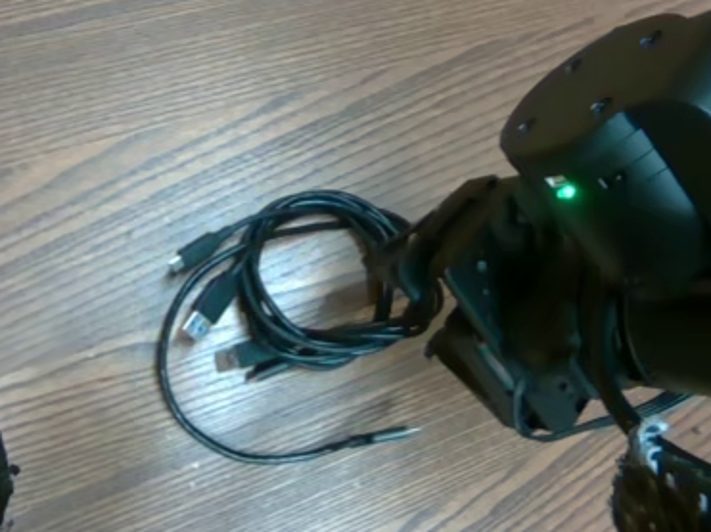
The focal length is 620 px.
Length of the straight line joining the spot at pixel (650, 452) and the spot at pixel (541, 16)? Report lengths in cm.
47.0 cm.

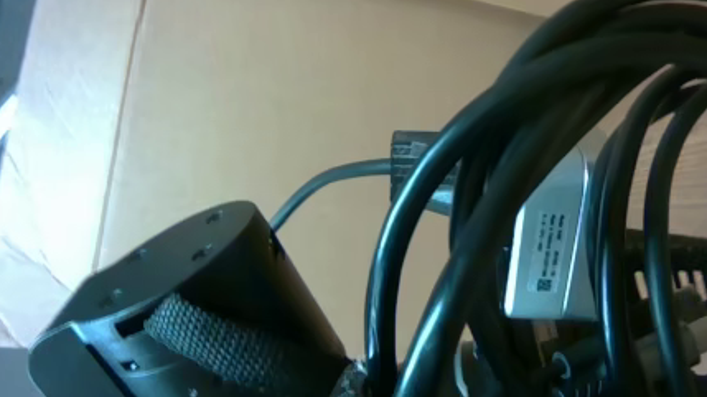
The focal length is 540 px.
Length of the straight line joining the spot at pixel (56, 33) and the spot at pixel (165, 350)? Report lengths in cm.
85.4 cm.

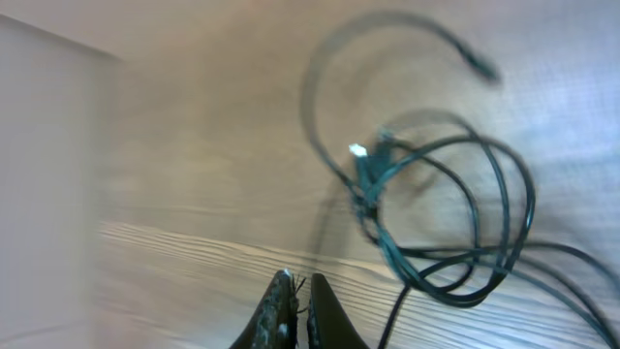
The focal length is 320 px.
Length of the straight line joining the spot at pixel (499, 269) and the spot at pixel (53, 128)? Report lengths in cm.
85.2 cm.

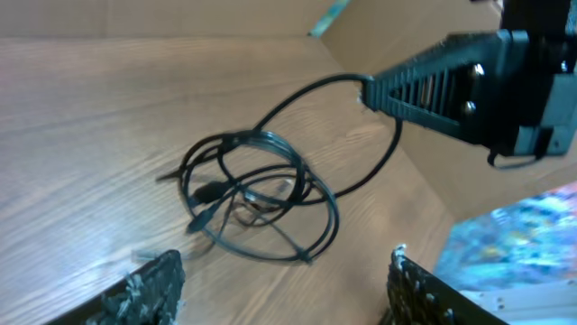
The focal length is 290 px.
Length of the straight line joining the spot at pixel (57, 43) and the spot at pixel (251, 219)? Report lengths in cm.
44.5 cm.

